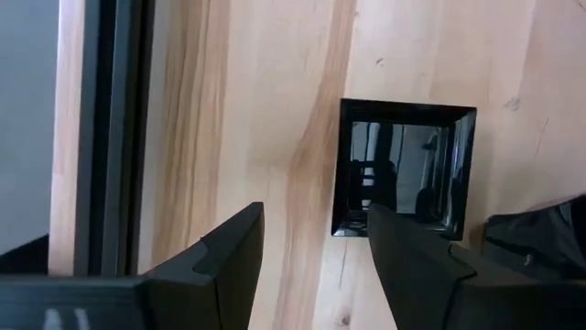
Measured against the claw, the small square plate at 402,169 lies right.
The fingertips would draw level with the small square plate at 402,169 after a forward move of 0.04 m.
